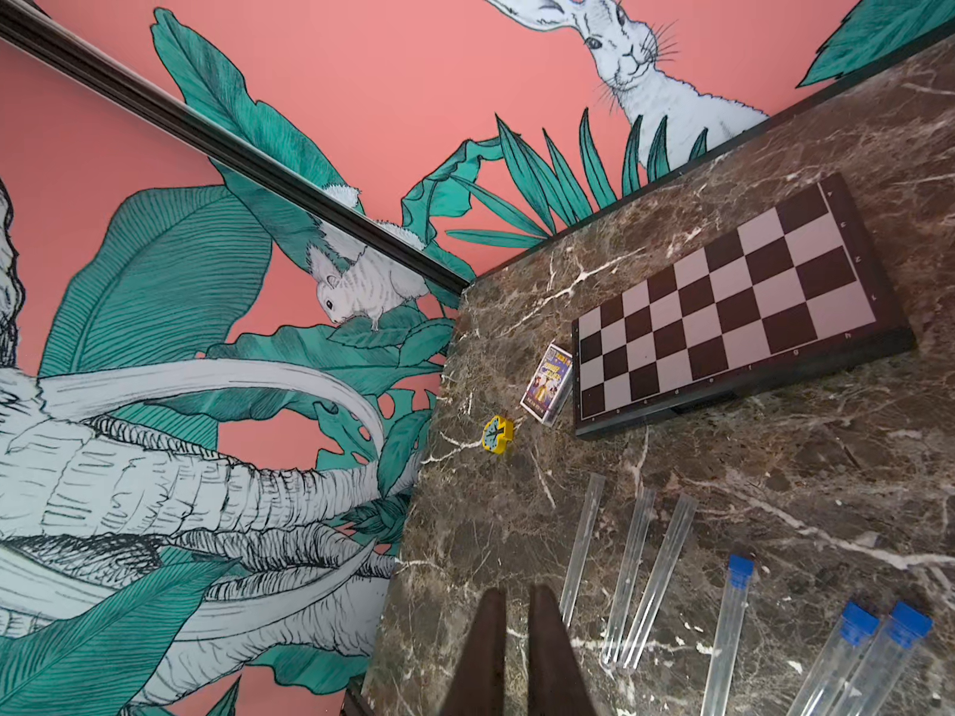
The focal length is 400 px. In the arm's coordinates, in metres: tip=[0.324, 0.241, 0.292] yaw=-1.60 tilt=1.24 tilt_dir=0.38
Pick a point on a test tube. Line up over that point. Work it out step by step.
Test tube: at (741, 568)
Where the gripper would land: (858, 634)
Offset right in the picture ~ -0.056 m
Offset up in the picture ~ 0.040 m
Picture right, in the arm's axes = (cos(yaw), sin(yaw)) = (cos(-1.60), sin(-1.60)) = (-0.029, -1.000)
Picture up, in the arm's axes = (-sin(yaw), cos(yaw)) = (1.000, -0.029)
Move = offset right * picture right + offset up * picture up = -0.056 * (-0.029, -1.000) + 0.040 * (1.000, -0.029) = (0.042, 0.055) m
Target = tip + move = (0.324, 0.241) + (0.042, 0.055) = (0.366, 0.296) m
Length of the move = sqrt(0.042**2 + 0.055**2) = 0.069 m
Lined up before moving (within 0.02 m)? 0.069 >= 0.02, so no
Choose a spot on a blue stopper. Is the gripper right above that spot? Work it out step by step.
Blue stopper: at (912, 625)
Where the gripper would land: (858, 634)
Offset right in the picture ~ 0.027 m
Offset up in the picture ~ 0.004 m
Picture right, in the arm's axes = (cos(yaw), sin(yaw)) = (cos(-1.60), sin(-1.60)) = (-0.029, -1.000)
Picture up, in the arm's axes = (-sin(yaw), cos(yaw)) = (1.000, -0.029)
Move = offset right * picture right + offset up * picture up = 0.027 * (-0.029, -1.000) + 0.004 * (1.000, -0.029) = (0.003, -0.027) m
Target = tip + move = (0.324, 0.241) + (0.003, -0.027) = (0.327, 0.214) m
Length of the move = sqrt(0.003**2 + (-0.027)**2) = 0.027 m
Lined up (within 0.02 m)? 0.027 >= 0.02, so no
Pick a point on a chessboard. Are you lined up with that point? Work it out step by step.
Chessboard: at (773, 309)
Where the gripper would land: (858, 634)
Offset right in the picture ~ 0.029 m (as if seen from straight overhead; perspective puts the point's pixel left of the landing spot)
Offset up in the picture ~ 0.208 m
Picture right, in the arm's axes = (cos(yaw), sin(yaw)) = (cos(-1.60), sin(-1.60)) = (-0.029, -1.000)
Picture up, in the arm's axes = (-sin(yaw), cos(yaw)) = (1.000, -0.029)
Move = offset right * picture right + offset up * picture up = 0.029 * (-0.029, -1.000) + 0.208 * (1.000, -0.029) = (0.207, -0.035) m
Target = tip + move = (0.324, 0.241) + (0.207, -0.035) = (0.531, 0.206) m
Length of the move = sqrt(0.207**2 + (-0.035)**2) = 0.210 m
Lined up (within 0.02 m)? 0.210 >= 0.02, so no
